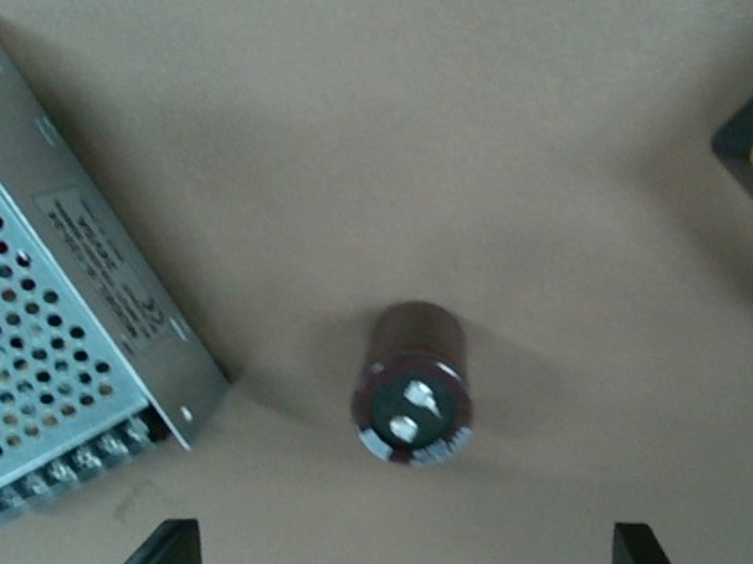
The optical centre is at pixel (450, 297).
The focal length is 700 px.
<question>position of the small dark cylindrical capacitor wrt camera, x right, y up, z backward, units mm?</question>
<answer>-9, -24, -168</answer>
